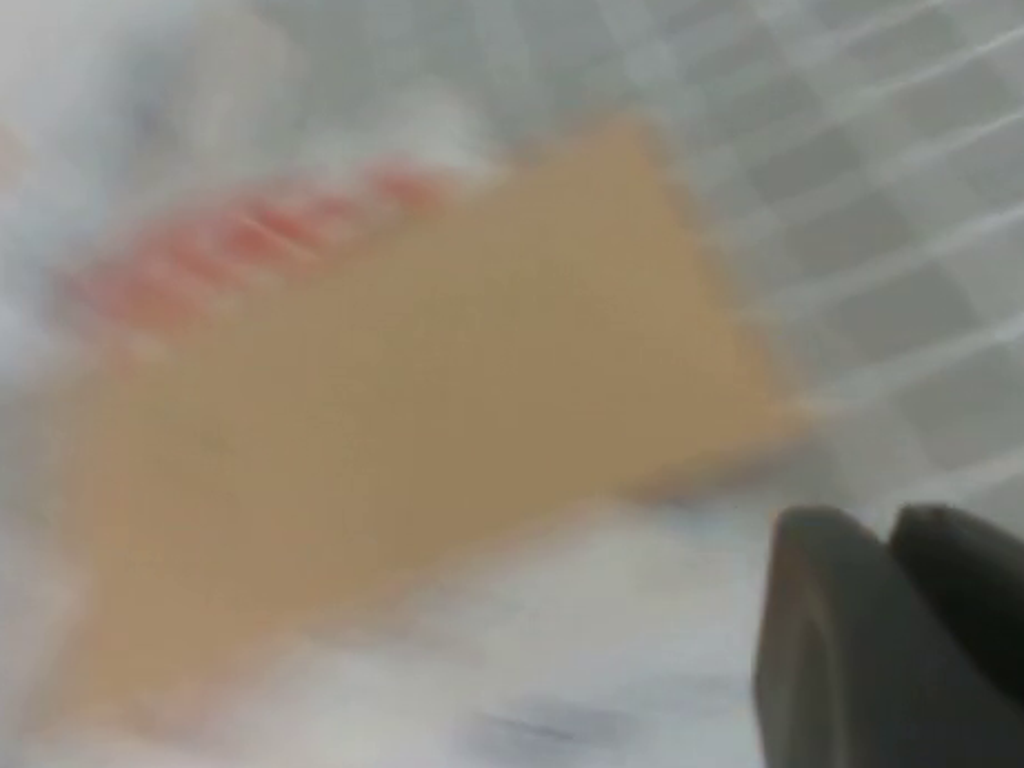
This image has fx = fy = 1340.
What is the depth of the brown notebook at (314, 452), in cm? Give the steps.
True size ≈ 19.1 cm
Edge pixels: (77, 558), (721, 273)
Size in the image = √((721 − 77)² + (558 − 273)²) = 704 px
Depth = focal length × true size / size in the image = 1340 × 19.1 / 704 = 36.4 cm
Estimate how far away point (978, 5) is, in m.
0.393
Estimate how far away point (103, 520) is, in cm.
38.2
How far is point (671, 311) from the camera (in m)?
0.311
